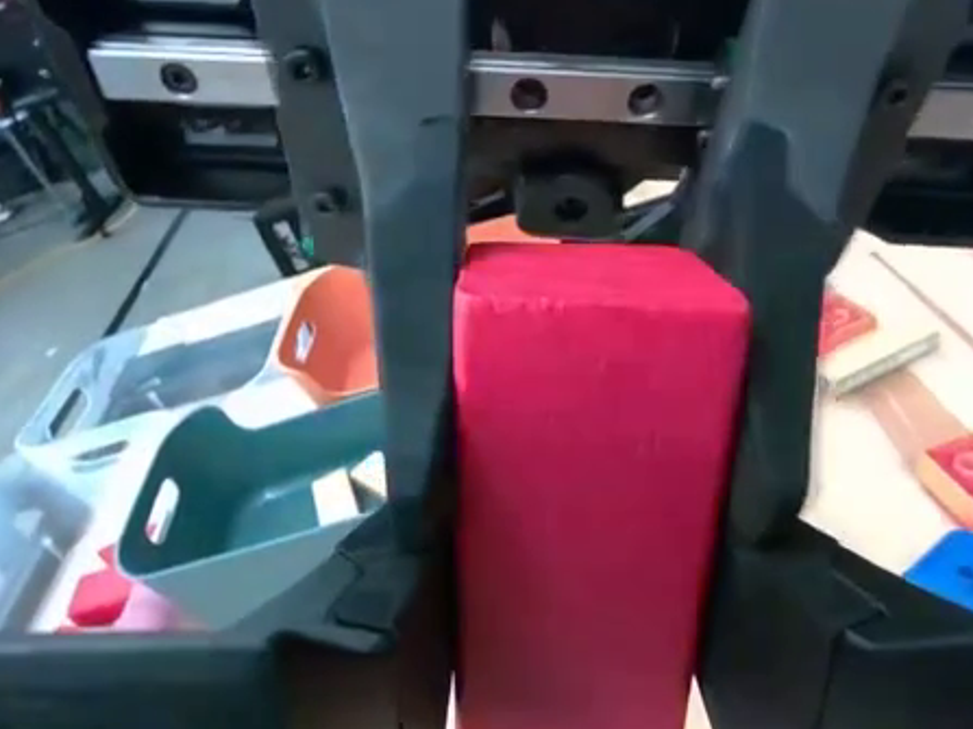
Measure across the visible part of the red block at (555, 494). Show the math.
Physical size ≈ 2.8 cm
Endpoints: (460, 491), (717, 501)
Apparent size = √((717 - 460)² + (501 - 491)²) = 257 px
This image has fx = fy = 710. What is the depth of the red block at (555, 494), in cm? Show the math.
Distance = focal length · physical size / apparent size = 710 · 2.8 / 257 = 7.7 cm
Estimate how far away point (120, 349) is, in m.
0.640
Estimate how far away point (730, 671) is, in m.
0.078
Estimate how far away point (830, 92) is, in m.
0.093
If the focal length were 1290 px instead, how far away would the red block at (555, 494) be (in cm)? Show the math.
Distance = focal length · physical size / apparent size = 1290 · 2.8 / 257 = 14.1 cm
